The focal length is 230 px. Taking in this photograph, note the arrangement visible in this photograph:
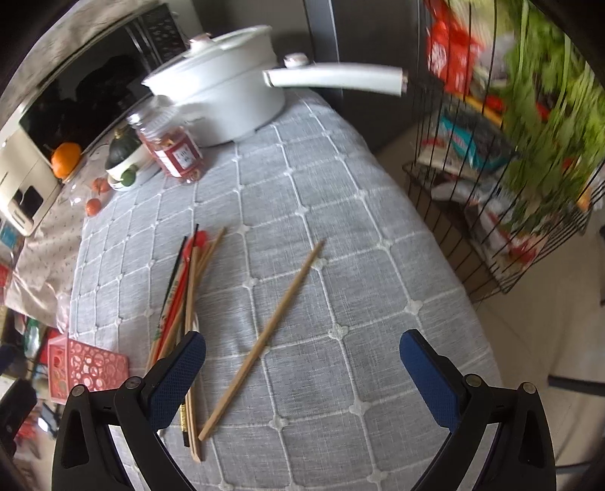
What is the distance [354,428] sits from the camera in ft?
0.506

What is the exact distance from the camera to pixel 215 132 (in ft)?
1.015

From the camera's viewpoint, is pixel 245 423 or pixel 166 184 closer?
pixel 245 423

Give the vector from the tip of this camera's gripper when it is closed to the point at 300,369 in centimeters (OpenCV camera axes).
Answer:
(-0.4, 5.4, 5.9)

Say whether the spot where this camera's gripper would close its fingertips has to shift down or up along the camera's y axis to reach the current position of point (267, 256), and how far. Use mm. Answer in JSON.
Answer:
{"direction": "up", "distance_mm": 47}

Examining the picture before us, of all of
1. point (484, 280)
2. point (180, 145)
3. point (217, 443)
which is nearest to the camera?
point (217, 443)

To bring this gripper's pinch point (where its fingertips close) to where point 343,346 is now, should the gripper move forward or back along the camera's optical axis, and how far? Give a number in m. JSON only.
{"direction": "forward", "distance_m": 0.061}

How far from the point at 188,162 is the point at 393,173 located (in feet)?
1.834

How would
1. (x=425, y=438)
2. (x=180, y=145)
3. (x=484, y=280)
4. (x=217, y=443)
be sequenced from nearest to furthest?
(x=425, y=438), (x=217, y=443), (x=180, y=145), (x=484, y=280)

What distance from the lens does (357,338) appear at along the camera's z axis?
191 millimetres

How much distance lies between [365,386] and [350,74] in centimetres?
36.1

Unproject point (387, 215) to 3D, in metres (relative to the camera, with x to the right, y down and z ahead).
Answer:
(0.090, -0.055, 0.237)

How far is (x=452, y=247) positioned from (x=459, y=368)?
0.282m

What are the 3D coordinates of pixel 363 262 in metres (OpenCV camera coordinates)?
(0.057, -0.003, 0.220)

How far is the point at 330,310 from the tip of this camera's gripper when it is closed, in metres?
0.081

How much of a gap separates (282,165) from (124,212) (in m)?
0.310

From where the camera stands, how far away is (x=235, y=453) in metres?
0.158

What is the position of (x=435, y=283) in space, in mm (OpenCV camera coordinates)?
(124, 16, 195)

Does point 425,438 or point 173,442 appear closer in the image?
point 425,438

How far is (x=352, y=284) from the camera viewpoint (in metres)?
0.213

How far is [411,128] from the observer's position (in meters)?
0.716

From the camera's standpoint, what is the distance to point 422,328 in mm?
179

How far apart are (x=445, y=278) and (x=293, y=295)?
149 mm

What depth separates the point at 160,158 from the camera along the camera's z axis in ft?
0.886

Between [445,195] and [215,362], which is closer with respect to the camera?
[215,362]

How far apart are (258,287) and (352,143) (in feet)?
0.777

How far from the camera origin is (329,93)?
1.385 ft
